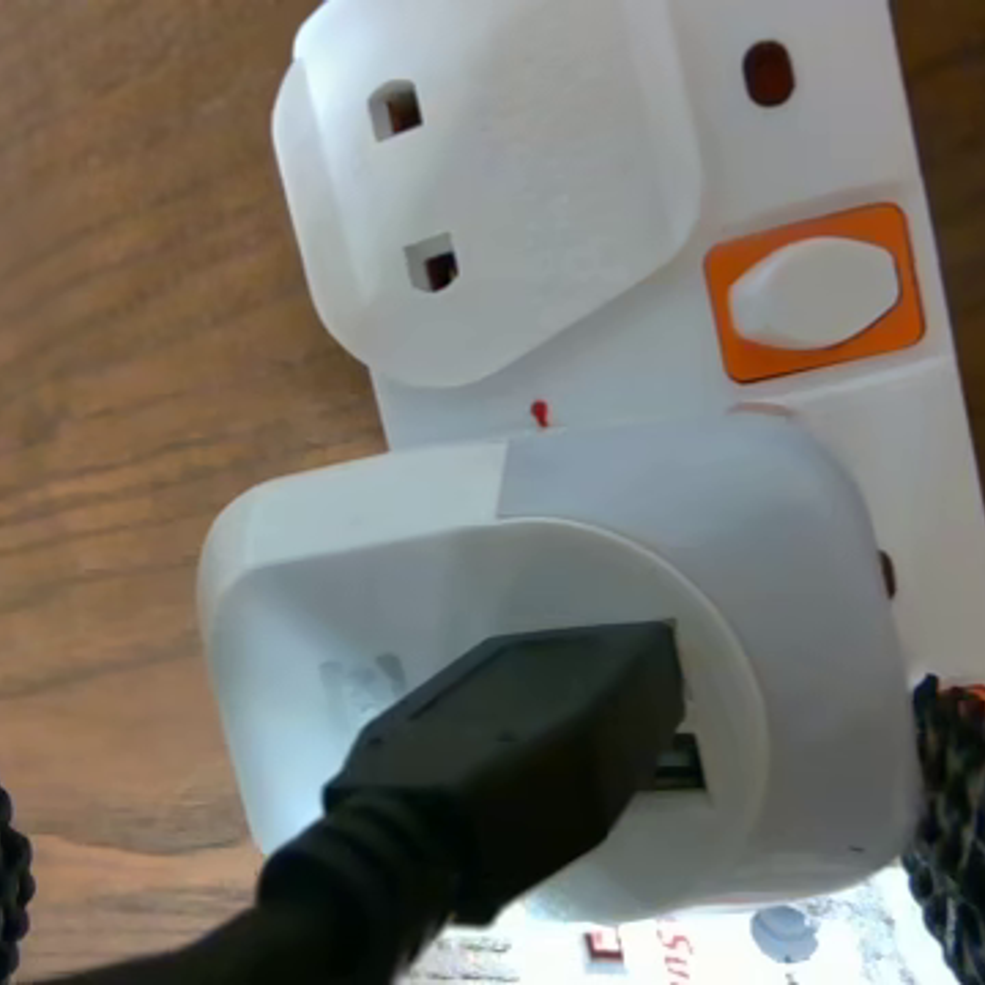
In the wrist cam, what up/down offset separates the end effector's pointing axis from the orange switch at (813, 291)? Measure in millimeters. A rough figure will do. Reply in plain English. A correction of 51 mm up.
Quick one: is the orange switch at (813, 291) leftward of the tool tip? no
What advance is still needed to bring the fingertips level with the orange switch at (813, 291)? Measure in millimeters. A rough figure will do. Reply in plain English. 22 mm more.
